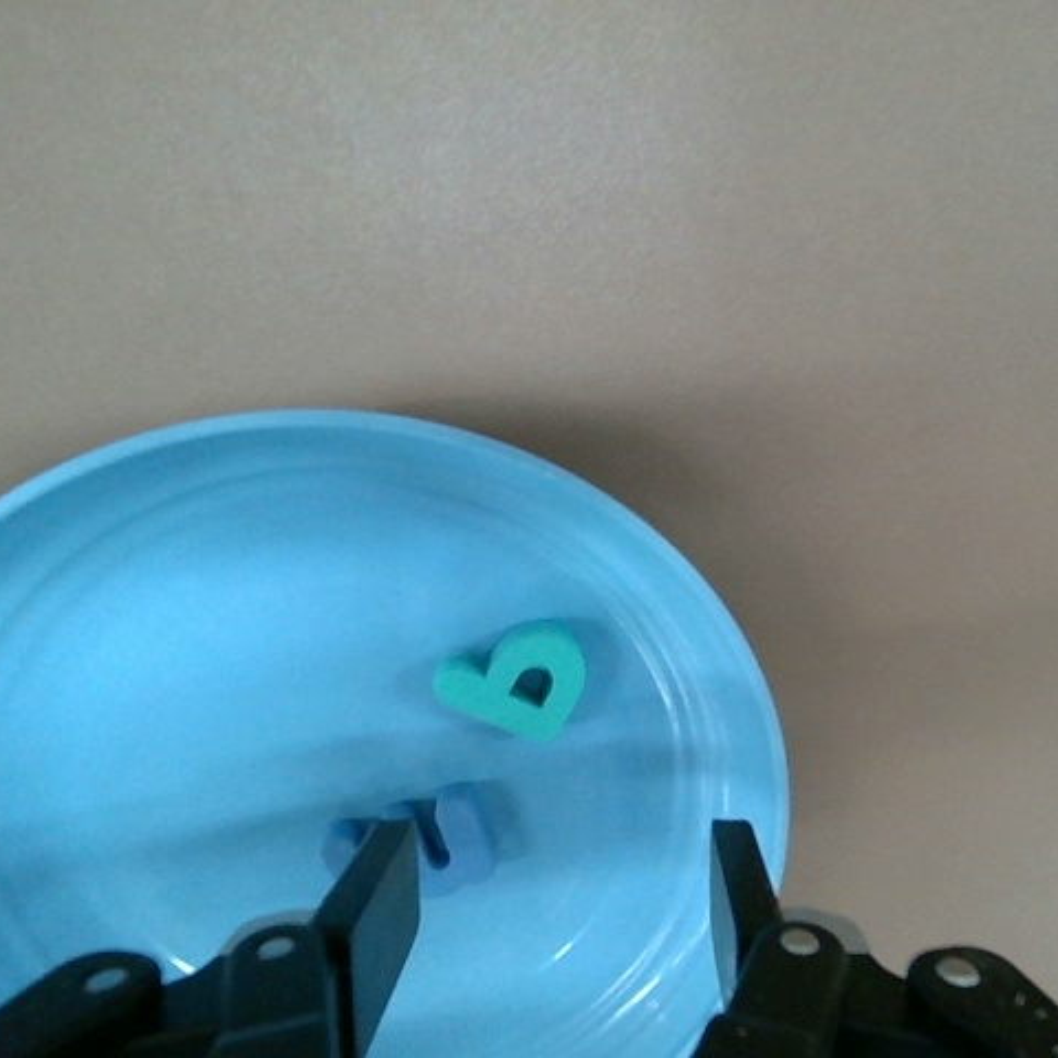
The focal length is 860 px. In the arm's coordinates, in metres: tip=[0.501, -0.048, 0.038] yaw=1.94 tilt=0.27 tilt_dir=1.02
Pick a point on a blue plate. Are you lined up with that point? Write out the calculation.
Blue plate: pixel (175, 649)
Where the gripper would land: (543, 752)
Error right in the image ≈ -0.077 m
Error up in the image ≈ 0.033 m
Image right, in the arm's axes = (cos(yaw), sin(yaw)) = (cos(1.94), sin(1.94)) = (-0.361, 0.933)
Image up, in the arm's axes = (-sin(yaw), cos(yaw)) = (-0.933, -0.361)
Move = error right × image right + error up × image up = -0.077 × (-0.361, 0.933) + 0.033 × (-0.933, -0.361) = (-0.003, -0.084) m
Target = tip + move = (0.501, -0.048) + (-0.003, -0.084) = (0.498, -0.132) m
Length of the move = √((-0.003)² + (-0.084)²) = 0.084 m
Lined up (within 0.02 m)? 0.084 ≥ 0.02, so no
